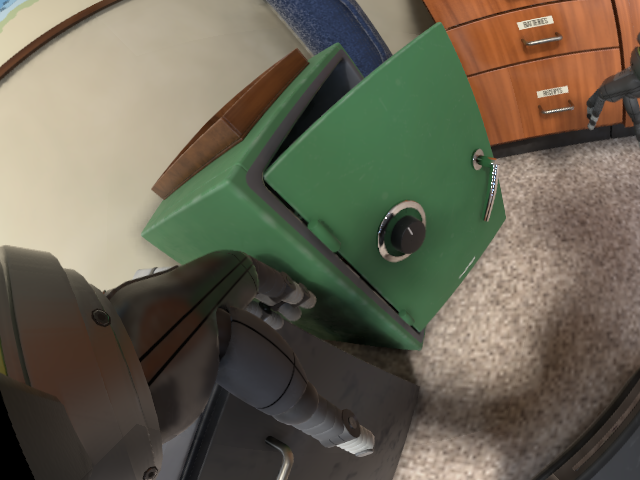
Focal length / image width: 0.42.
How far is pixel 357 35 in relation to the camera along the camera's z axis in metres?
0.68

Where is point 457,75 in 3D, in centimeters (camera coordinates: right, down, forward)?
(21.6, -25.9, 33.4)

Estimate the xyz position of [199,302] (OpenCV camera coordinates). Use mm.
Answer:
(-32, 17, 66)

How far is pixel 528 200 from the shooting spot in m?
0.58

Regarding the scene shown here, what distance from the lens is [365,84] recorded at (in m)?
0.28

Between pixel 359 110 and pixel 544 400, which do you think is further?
pixel 544 400

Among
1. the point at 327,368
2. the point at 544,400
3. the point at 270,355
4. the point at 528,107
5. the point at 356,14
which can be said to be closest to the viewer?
the point at 270,355

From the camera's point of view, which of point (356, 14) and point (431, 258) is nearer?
point (431, 258)

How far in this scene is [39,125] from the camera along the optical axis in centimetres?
31.9

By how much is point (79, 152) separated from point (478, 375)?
0.97 m

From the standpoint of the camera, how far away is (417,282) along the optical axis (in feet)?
1.54

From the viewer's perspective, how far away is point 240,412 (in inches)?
7.82

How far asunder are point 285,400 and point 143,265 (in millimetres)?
580

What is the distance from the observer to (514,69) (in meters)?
0.42

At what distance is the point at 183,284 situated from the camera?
6.7 centimetres

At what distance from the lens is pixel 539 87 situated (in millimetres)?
419

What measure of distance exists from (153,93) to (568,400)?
1150 mm

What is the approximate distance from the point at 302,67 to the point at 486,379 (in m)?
0.69

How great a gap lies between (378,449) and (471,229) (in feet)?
1.49

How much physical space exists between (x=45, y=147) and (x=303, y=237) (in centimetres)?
59.3

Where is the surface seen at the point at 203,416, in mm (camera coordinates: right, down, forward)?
(-102, 154, 187)

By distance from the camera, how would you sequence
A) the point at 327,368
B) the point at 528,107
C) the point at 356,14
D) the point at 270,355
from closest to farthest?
the point at 270,355
the point at 327,368
the point at 528,107
the point at 356,14

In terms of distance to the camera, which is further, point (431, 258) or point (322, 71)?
point (431, 258)
